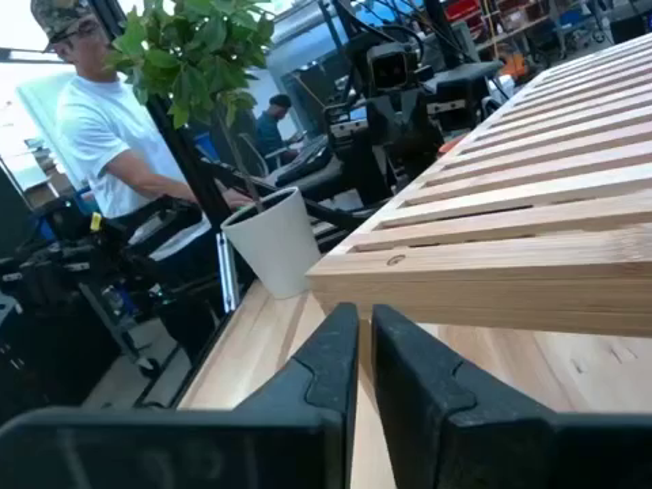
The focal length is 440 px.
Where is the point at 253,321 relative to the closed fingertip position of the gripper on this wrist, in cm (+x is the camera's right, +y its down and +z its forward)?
(-12.0, 9.5, 55.6)

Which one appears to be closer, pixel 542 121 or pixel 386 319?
pixel 386 319

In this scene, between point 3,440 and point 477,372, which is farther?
point 477,372

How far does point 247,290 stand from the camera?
0.81 meters

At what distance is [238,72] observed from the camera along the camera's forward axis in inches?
23.75

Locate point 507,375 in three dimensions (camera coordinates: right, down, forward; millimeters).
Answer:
(154, 111, 372)

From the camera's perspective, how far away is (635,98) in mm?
300

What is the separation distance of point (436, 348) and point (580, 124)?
11.28 inches

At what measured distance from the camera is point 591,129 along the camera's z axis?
281 millimetres

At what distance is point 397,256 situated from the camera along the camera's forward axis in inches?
8.88

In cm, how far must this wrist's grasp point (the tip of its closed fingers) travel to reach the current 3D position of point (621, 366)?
31.0

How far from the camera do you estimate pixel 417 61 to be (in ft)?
1.88

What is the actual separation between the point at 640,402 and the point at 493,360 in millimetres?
118

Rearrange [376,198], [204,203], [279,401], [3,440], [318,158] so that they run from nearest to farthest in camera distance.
1. [3,440]
2. [279,401]
3. [204,203]
4. [376,198]
5. [318,158]

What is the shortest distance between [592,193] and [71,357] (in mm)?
2830

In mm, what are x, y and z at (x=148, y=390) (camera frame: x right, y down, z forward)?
(-988, 814, 2450)

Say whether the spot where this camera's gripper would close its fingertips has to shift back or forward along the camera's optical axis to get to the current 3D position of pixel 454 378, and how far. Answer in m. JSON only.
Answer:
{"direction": "back", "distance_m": 0.042}

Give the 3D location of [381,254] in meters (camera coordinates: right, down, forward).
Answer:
(0.029, 0.005, 0.238)

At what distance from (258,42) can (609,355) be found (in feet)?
1.78

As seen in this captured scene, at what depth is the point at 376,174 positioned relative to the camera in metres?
1.09

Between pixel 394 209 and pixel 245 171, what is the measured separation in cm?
47.9

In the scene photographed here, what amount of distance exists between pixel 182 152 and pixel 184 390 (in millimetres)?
419

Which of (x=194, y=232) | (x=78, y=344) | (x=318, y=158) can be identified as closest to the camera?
(x=194, y=232)

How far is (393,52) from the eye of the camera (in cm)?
58.0

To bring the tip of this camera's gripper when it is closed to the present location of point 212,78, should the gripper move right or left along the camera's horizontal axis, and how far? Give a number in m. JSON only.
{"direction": "left", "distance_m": 0.163}

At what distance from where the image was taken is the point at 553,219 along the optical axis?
19.2cm

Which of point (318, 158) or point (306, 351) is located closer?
point (306, 351)
